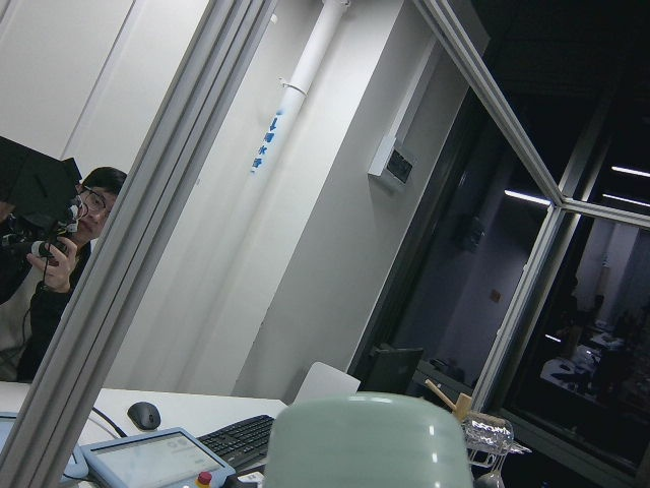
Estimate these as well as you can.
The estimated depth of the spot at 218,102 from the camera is 1.7 feet.
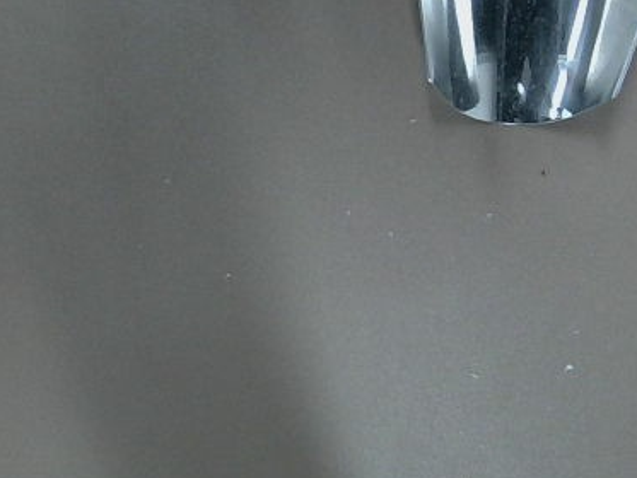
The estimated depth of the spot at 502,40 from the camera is 0.9 feet.
